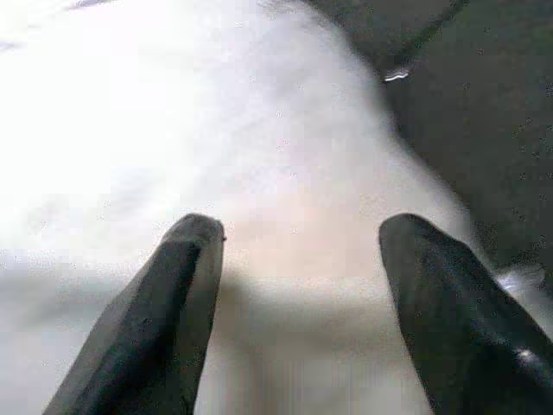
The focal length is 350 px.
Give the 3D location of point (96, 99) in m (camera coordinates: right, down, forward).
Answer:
(-0.081, -0.047, 0.159)

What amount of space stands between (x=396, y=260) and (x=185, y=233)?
5.2 centimetres

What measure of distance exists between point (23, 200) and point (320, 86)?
0.543 feet

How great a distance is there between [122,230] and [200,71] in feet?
0.36

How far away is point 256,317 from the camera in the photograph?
0.10 metres

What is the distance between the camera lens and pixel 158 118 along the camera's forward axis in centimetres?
15.6

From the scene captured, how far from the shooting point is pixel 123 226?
11.5 centimetres

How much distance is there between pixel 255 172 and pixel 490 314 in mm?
101

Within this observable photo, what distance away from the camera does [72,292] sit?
0.10m

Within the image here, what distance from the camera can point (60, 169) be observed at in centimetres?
12.9

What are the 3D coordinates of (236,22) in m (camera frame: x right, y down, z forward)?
(-0.029, -0.129, 0.250)

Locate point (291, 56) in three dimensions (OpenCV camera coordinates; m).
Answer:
(0.010, -0.097, 0.231)

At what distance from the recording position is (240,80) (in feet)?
0.62

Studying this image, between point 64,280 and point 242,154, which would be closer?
point 64,280

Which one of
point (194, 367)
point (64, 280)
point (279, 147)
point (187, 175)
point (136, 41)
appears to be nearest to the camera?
point (194, 367)

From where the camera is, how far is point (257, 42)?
232 millimetres

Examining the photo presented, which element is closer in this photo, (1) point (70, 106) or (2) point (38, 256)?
(2) point (38, 256)

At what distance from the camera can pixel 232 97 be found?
0.18m

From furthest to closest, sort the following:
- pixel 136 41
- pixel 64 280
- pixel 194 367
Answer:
pixel 136 41
pixel 64 280
pixel 194 367

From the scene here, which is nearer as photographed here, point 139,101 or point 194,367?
point 194,367

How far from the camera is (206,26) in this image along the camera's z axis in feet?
0.76

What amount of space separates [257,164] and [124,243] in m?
0.06

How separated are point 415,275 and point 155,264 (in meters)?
0.06
